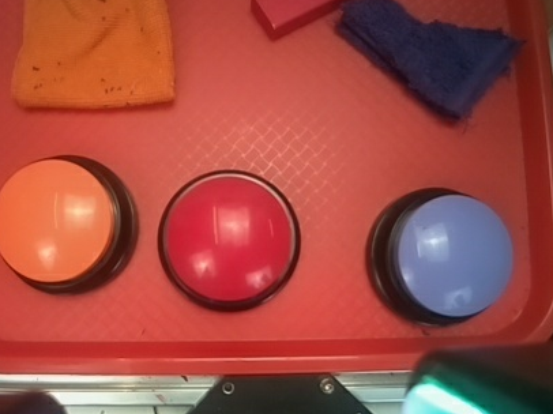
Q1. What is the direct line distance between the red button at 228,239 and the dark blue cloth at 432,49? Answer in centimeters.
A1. About 18.2 centimeters

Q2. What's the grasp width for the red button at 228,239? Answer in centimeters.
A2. About 8.1 centimeters

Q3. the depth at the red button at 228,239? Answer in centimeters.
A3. About 25.6 centimeters

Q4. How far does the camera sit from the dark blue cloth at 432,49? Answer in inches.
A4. About 11.1 inches

